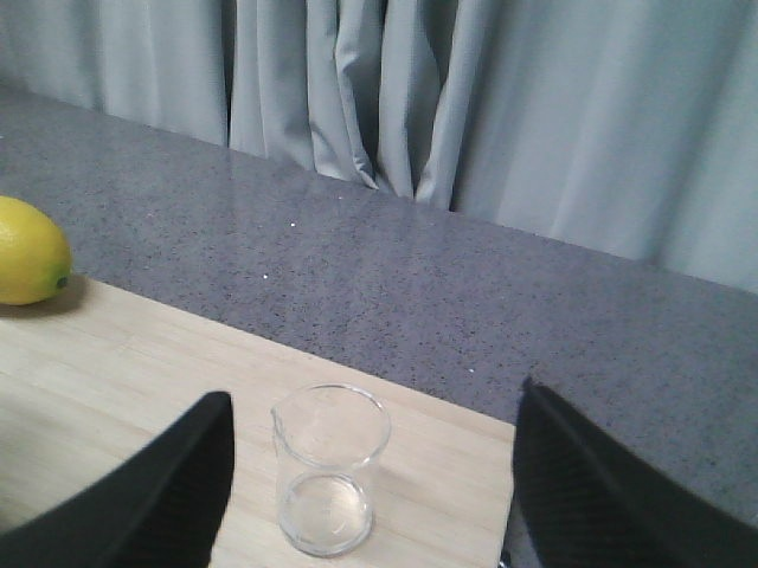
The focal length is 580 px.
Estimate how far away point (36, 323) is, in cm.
36.4
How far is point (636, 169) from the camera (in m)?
0.565
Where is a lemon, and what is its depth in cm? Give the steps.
Pixel: (36, 253)
Edges: (35, 208), (35, 301)
Size in pixels = 301 - 208 = 93 px
Physical size ≈ 6.0 cm
Depth = focal length × physical size / size in pixels = 580 × 6.0 / 93 = 37.4 cm
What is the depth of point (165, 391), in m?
0.331
